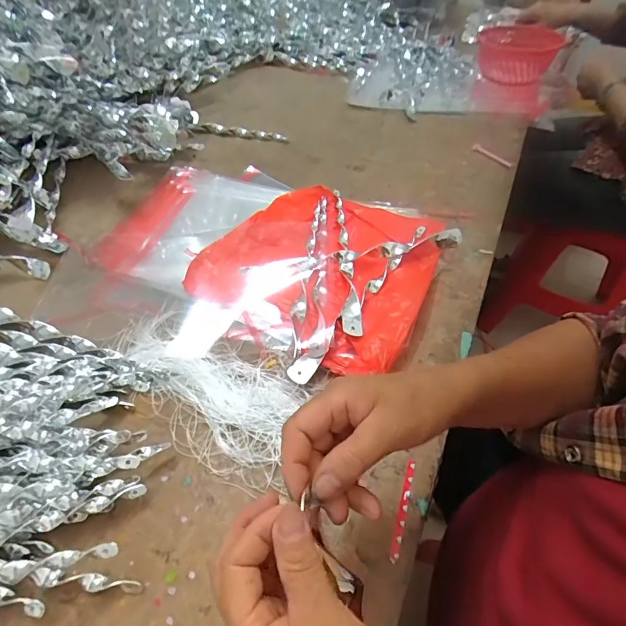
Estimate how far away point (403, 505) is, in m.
0.35
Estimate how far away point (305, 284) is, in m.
0.52
